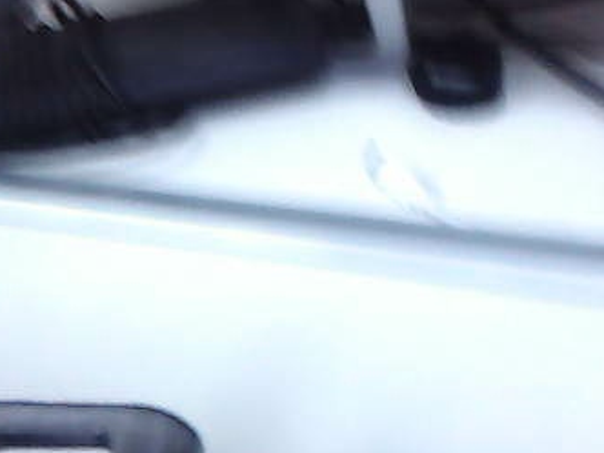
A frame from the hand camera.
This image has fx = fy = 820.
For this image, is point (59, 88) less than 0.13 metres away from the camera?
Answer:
no
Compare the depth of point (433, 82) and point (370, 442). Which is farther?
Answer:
point (433, 82)
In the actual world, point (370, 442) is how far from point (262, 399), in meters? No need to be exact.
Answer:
0.03
